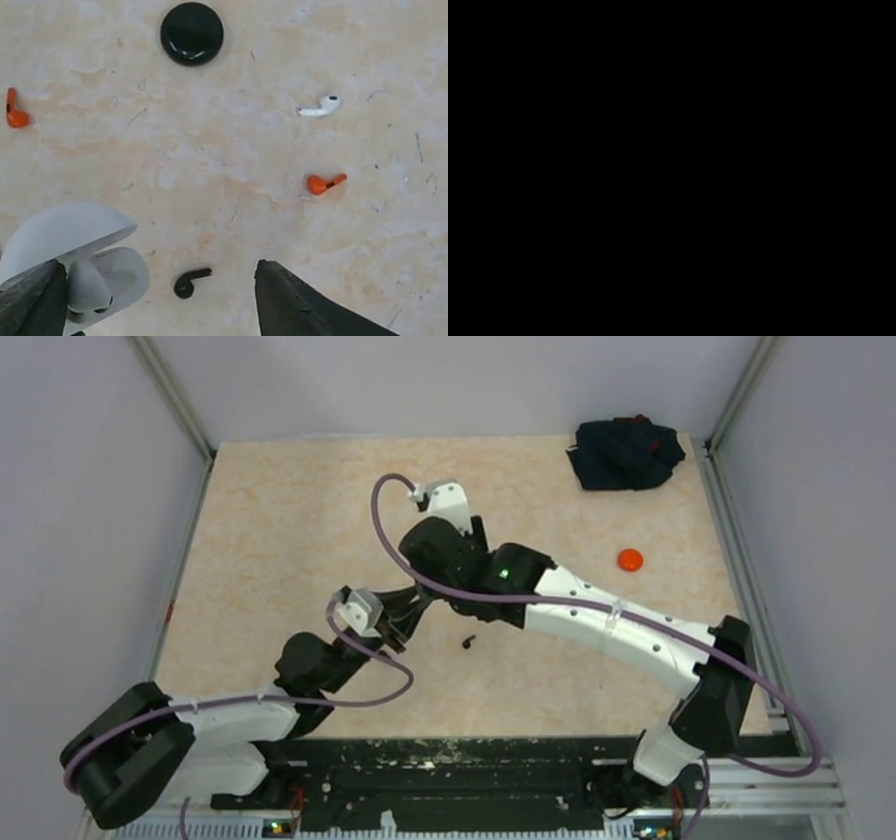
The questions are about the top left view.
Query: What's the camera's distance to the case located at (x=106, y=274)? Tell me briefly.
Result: Estimated at 15.4 cm.
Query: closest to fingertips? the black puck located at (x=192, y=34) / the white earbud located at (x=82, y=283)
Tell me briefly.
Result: The white earbud is nearest.
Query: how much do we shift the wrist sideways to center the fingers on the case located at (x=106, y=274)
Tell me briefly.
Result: For the case located at (x=106, y=274): 1.9 cm to the left.
